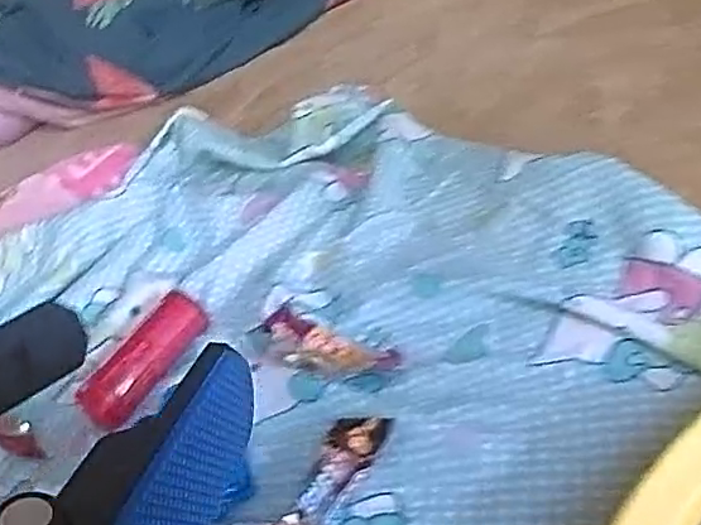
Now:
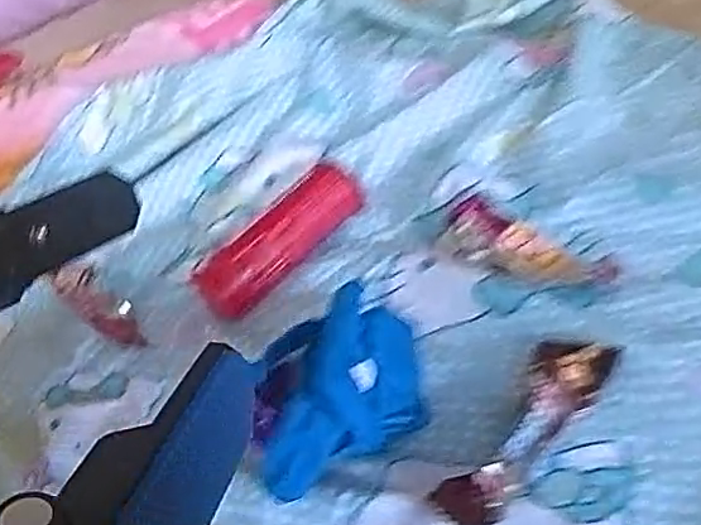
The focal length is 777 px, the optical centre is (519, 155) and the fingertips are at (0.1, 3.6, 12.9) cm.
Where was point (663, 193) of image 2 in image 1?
[435, 289]
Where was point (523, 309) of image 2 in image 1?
[324, 396]
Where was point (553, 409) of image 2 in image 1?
[340, 470]
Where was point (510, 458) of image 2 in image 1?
[305, 511]
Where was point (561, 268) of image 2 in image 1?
[355, 360]
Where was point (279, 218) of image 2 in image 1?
[140, 342]
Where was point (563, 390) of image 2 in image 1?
[350, 456]
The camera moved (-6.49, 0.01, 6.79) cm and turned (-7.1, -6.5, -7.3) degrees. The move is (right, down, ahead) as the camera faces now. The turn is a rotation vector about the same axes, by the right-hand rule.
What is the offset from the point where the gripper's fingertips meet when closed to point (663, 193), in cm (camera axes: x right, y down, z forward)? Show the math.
In image 1: (435, 289)
Lens distortion: small
Without the rotation = (435, 289) rotated by (7.1, 6.5, 7.3) degrees = (514, 185)
Parallax in x = 514 - 663 = -149 px
Pixels from centre = 514 - 519 = -5 px
Depth = (focal length * move right - pixels from centre * move ahead) / parallax = (777 * (-6.49) - (-5) * 6.79) / (-149) = (-5042.73 - (-33.95)) / (-149) = -5008.78 / (-149) = 33.6 cm
Right of the camera = (x - centre x) * depth / focal length = (663 - 519) * 33.6 / 777 = 6.2 cm
Down from the camera = (y - centre y) * depth / focal length = (193 - 155) * 33.6 / 777 = 1.6 cm
From the fingertips = (right, down, depth) - fingertips = (6.2, 1.6, 33.6) - (0.1, 3.6, 12.9) = (6.1, -2.0, 20.7) cm
Between the fingers? no
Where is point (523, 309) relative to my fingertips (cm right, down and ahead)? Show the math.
In image 1: (324, 396)
Lens distortion: too large to triangulate
Depth by eye ~ 29.9 cm
Right of the camera = (x - centre x) * depth / focal length = (523 - 519) * 29.9 / 777 = 0.2 cm
Down from the camera = (y - centre y) * depth / focal length = (309 - 155) * 29.9 / 777 = 5.9 cm
From the fingertips = (right, down, depth) - fingertips = (0.2, 5.9, 29.9) - (0.1, 3.6, 12.9) = (0.1, 2.3, 17.0) cm
Between the fingers? no
